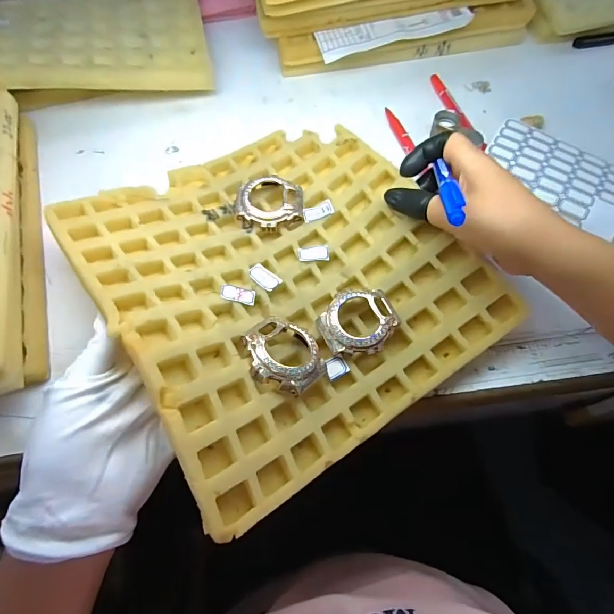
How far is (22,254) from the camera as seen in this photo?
320 mm

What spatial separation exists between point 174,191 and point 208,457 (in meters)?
0.22

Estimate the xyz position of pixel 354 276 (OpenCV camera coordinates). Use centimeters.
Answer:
(3.7, -2.3, 31.3)

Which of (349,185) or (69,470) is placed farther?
(349,185)

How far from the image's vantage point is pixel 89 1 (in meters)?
0.40

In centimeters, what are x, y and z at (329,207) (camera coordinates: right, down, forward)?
(1.8, -8.1, 33.3)

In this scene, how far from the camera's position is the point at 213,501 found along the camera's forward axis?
21.2cm

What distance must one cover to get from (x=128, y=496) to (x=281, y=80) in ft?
1.30

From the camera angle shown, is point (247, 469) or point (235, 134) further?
point (235, 134)

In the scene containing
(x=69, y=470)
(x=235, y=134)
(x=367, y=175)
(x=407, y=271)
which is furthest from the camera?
(x=235, y=134)

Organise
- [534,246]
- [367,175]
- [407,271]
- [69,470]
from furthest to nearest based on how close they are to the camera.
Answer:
1. [367,175]
2. [407,271]
3. [534,246]
4. [69,470]

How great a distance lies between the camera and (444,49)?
427 mm

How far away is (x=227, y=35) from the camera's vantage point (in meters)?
0.43

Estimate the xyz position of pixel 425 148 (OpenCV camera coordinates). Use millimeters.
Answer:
(89, -118, 304)

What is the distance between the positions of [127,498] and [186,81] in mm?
358

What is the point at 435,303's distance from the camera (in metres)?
0.30

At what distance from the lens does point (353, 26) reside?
15.53 inches

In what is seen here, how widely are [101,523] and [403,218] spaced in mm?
276

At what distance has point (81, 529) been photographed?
0.697ft

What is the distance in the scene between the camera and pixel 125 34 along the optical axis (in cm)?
38.7

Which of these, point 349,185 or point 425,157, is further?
point 349,185

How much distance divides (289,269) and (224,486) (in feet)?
0.54

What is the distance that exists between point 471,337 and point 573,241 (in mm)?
89
